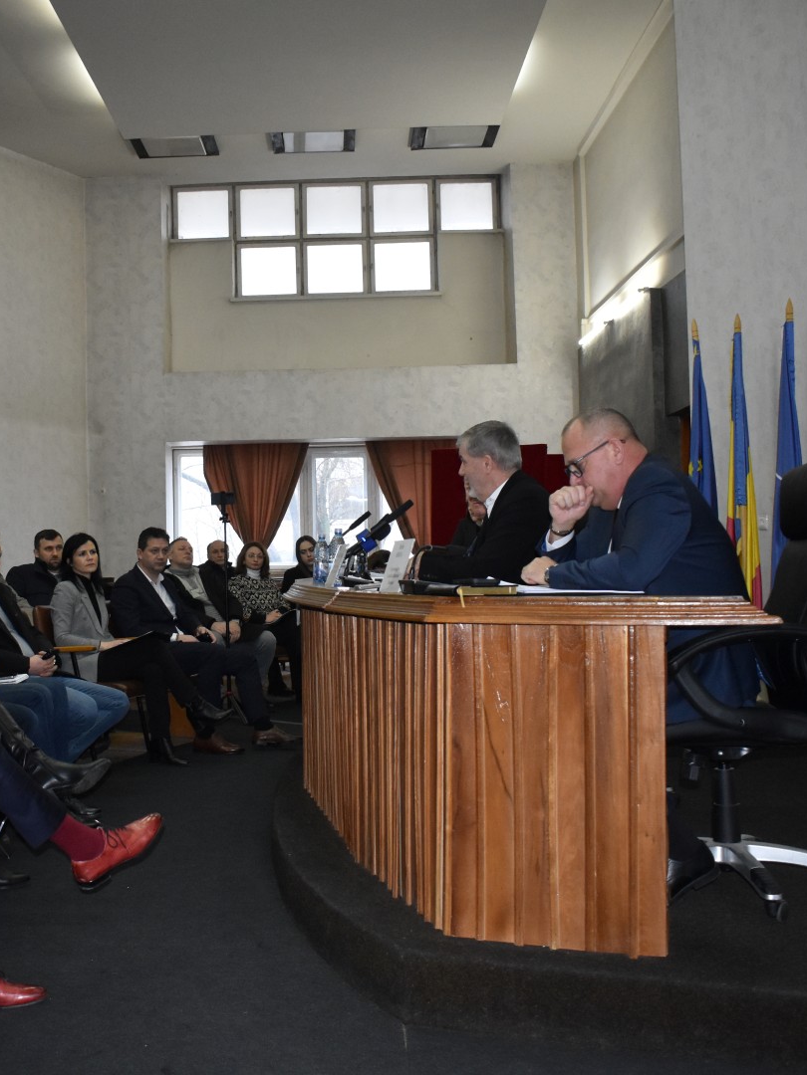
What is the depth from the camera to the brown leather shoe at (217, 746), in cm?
645.0
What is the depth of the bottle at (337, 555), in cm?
440.0
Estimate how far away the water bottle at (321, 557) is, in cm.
495.0
